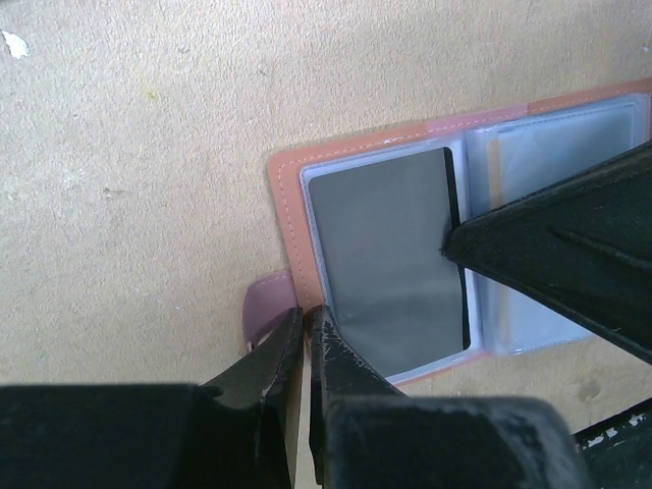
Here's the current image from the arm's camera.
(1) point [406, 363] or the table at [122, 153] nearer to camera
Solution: The closer one is the table at [122, 153].
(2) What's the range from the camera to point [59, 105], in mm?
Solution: 117 millimeters, roughly.
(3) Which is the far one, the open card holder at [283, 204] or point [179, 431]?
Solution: Looks like the open card holder at [283, 204].
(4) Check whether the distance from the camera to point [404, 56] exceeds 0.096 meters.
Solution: yep
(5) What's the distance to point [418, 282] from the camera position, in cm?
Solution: That's 15.6 centimeters.
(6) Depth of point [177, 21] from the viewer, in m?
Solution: Roughly 0.119 meters.
